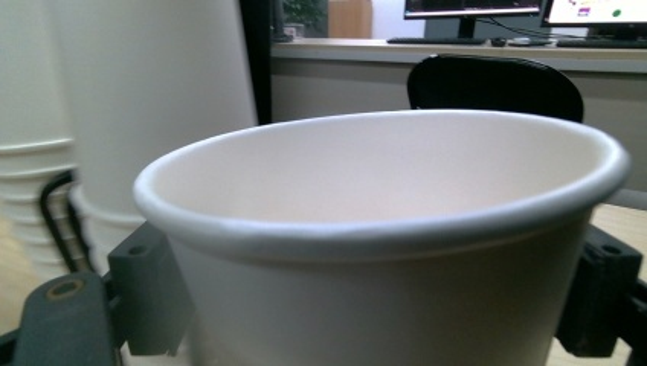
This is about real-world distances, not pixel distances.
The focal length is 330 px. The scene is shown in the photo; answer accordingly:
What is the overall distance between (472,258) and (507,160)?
0.165 ft

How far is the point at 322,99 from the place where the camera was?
1.761 metres

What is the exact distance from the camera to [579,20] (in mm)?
1296

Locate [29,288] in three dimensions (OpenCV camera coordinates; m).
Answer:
(-0.248, 0.089, 0.279)

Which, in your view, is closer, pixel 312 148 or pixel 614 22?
pixel 312 148

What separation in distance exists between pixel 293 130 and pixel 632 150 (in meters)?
1.542

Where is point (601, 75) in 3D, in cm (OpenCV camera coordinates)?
(95.6, -37.1, 112.3)

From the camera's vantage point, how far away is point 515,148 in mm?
79

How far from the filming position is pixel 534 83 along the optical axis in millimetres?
737

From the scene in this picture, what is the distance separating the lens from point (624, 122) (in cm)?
114.7

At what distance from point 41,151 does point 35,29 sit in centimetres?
6.0

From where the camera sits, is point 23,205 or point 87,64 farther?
point 23,205

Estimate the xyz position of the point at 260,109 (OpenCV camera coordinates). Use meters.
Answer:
(-0.264, -0.320, 1.413)

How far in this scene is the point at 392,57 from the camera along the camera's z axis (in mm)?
1441

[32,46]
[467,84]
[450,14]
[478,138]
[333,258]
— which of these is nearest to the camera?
[333,258]

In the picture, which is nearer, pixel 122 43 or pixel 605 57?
pixel 122 43

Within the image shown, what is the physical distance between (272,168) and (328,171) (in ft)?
0.056

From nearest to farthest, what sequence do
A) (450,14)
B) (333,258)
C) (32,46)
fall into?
(333,258), (32,46), (450,14)

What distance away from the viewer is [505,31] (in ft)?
5.009

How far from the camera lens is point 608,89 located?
113.0cm

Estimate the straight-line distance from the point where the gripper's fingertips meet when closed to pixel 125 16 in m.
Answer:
0.102

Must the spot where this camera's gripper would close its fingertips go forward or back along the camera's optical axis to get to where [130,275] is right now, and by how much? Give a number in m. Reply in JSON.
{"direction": "back", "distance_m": 0.047}

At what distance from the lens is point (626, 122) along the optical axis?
1.144 meters

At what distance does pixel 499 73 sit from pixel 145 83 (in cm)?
84.1

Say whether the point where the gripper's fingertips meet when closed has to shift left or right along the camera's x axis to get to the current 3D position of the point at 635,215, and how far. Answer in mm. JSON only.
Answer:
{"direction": "right", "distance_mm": 328}

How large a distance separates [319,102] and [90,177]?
171.0 centimetres

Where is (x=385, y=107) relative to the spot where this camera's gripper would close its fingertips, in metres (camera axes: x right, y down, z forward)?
(0.294, -0.375, 1.476)
